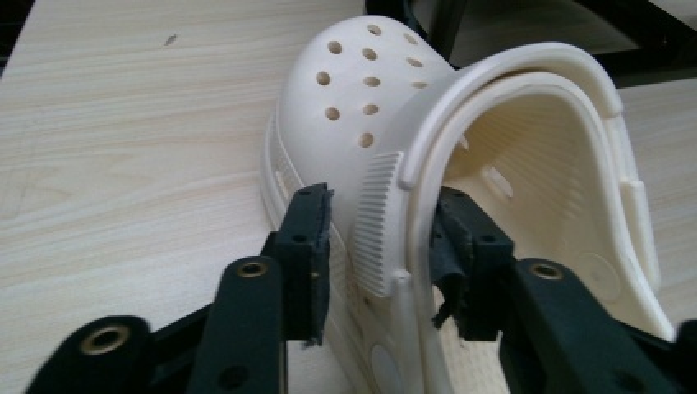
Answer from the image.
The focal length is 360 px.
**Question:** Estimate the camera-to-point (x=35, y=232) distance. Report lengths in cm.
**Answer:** 17.9 cm.

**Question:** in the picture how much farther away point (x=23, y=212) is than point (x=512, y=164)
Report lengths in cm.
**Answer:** 3.3 cm.

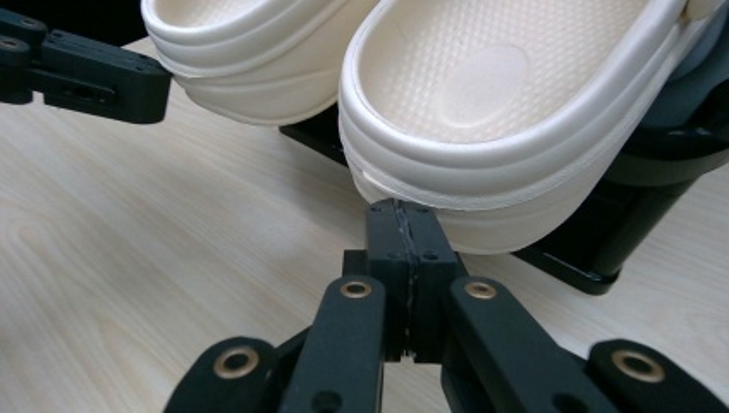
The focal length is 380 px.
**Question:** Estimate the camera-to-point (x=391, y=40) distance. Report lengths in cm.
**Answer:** 15.5 cm.

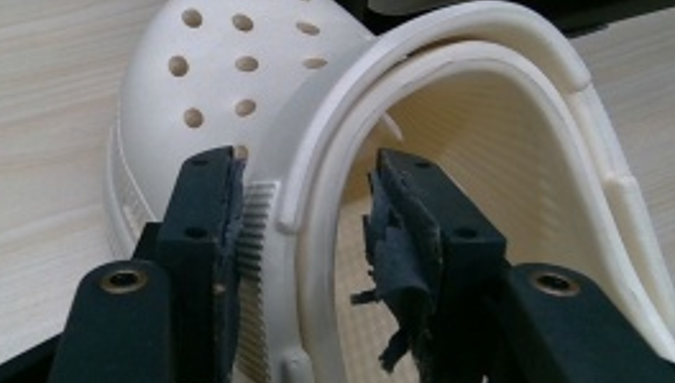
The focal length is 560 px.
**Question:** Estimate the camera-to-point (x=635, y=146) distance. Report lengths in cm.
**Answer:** 24.8 cm.

